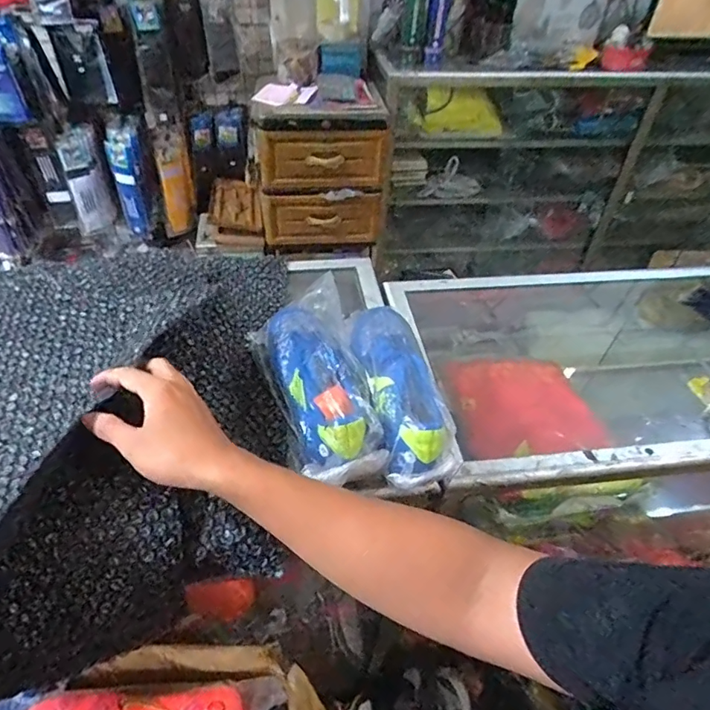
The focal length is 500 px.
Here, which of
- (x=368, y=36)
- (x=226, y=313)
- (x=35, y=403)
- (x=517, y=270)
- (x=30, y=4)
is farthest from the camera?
(x=517, y=270)

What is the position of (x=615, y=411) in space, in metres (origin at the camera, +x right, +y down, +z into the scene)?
(0.593, 0.128, 1.162)

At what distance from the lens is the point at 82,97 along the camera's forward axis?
171.7 cm

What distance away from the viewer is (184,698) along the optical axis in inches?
23.87

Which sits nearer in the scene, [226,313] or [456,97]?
[226,313]

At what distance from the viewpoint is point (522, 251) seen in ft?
8.152

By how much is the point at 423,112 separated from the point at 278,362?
5.090 feet

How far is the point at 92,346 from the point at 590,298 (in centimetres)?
265.4

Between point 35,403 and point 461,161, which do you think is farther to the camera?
point 461,161

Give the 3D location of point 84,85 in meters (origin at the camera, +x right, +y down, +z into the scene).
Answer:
(-0.915, -0.912, 1.688)

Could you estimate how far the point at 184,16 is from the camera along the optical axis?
5.439 ft

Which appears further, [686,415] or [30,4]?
[30,4]

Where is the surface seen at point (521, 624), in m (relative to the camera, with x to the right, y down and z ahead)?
(0.117, 0.191, 0.357)

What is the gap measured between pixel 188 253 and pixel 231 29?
0.816 m

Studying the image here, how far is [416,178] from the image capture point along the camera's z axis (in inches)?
77.22

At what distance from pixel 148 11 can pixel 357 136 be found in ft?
2.539

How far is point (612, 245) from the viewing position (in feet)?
8.585

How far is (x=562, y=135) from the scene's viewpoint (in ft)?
6.820

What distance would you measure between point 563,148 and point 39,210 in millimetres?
2157

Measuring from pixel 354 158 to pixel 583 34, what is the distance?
45.53 inches

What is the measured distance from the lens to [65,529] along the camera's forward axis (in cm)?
44.3

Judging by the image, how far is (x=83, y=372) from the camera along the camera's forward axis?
54.9 centimetres

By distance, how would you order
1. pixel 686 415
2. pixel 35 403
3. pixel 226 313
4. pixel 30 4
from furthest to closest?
pixel 30 4 > pixel 686 415 > pixel 226 313 > pixel 35 403
